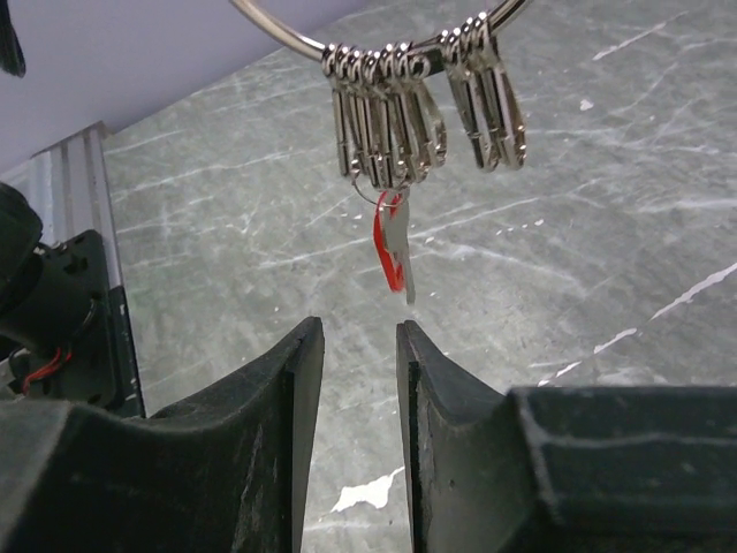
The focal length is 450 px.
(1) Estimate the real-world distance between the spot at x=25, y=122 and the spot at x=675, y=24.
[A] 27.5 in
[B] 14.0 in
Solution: [A]
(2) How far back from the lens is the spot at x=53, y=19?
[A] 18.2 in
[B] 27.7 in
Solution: [A]
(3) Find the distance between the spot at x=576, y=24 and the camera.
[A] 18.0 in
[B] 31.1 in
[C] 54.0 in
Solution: [A]
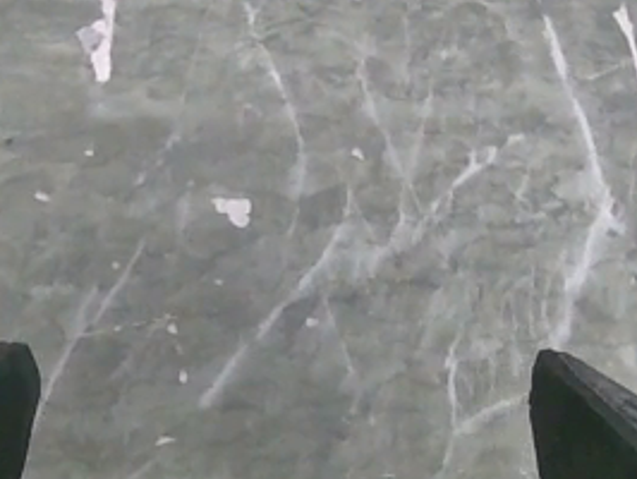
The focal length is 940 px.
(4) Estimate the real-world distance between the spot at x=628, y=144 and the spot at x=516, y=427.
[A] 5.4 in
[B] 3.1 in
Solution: [A]
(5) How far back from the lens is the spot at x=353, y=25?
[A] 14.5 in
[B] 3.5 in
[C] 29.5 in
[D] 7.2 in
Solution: [A]
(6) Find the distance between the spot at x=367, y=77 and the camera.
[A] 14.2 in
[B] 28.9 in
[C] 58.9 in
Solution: [A]
